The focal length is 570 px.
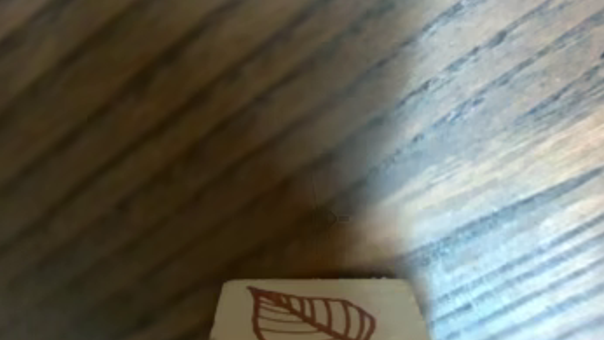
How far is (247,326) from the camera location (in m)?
0.09

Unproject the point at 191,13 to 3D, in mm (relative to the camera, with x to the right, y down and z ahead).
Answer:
(-16, -23, 83)

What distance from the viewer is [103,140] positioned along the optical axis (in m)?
0.09

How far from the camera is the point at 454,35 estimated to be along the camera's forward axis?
8.6 centimetres

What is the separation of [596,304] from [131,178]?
8.5 cm

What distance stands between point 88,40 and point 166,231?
3.2cm

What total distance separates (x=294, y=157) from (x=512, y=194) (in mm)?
37

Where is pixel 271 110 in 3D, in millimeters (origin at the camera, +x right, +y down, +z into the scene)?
(-5, -9, 88)

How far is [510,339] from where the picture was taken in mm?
104

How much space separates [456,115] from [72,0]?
0.06 metres

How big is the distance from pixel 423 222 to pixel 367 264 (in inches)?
0.47

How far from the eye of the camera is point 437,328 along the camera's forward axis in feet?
0.34

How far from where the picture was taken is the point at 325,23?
8.4 cm

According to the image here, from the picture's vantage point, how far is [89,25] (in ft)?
0.27

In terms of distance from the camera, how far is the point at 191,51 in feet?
0.28

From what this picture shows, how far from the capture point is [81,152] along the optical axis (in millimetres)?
88

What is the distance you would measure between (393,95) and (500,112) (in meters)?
0.02

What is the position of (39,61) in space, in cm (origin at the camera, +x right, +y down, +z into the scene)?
(-3.8, -1.6, 8.4)
